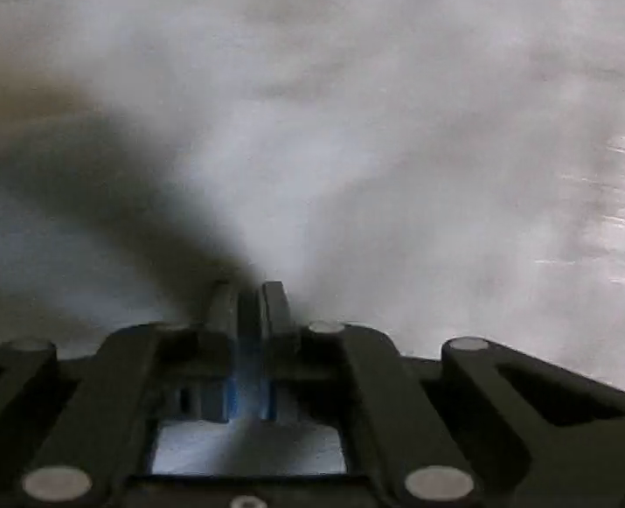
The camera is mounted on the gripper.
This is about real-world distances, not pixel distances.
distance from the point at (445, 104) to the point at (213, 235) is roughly 7.7 cm
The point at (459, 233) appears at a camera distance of 17.4 cm.
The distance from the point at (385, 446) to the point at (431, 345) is 9.8 cm.
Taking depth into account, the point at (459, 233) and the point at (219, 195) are 6.5 cm apart.
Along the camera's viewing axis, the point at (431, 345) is 16.3 cm out.
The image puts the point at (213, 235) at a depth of 16.4 cm.
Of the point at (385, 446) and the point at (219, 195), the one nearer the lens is the point at (385, 446).
